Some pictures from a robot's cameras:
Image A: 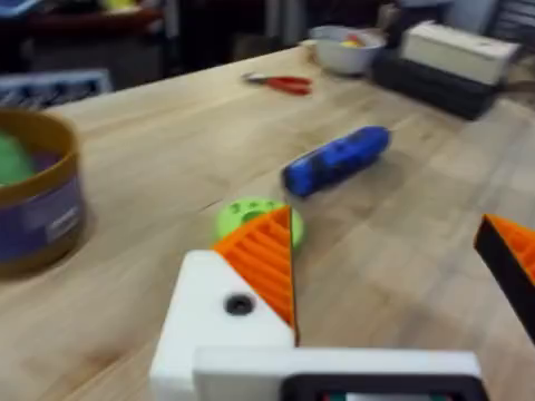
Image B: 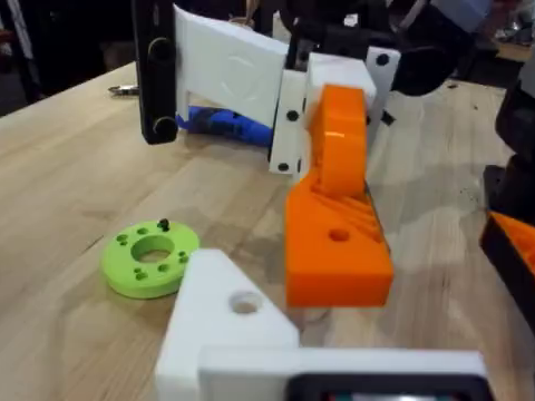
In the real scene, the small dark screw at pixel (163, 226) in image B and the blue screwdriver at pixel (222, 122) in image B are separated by 23.0 centimeters, point to point.
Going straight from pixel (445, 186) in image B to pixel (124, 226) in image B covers 39.5 centimeters.
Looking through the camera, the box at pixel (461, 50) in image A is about 74.9 centimeters away.
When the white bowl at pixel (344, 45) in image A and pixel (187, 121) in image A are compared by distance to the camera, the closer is pixel (187, 121) in image A.
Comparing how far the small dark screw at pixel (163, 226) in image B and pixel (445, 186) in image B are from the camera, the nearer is the small dark screw at pixel (163, 226) in image B.
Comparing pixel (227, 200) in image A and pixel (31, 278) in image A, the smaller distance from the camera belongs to pixel (31, 278) in image A.
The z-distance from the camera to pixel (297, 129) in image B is 26.4 centimeters.
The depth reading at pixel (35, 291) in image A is 34.4 centimeters.
